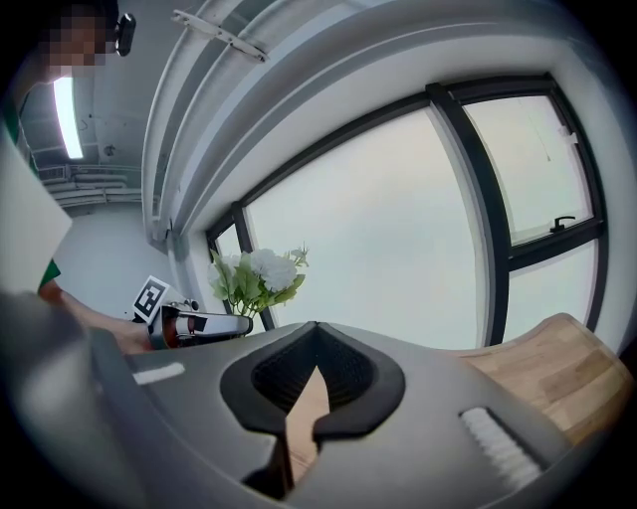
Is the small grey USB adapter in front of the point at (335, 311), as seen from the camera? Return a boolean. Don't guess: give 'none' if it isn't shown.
none
How big is the depth gap between the point at (269, 169) and the point at (350, 205) in cm?
About 15.1 cm.
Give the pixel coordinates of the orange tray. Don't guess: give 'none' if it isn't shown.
none
Give me the direct distance from the point at (403, 180) to the flowers at (257, 273). Answer in cm. Don't guess: give 'none' if it isn't shown.
About 79.2 cm.
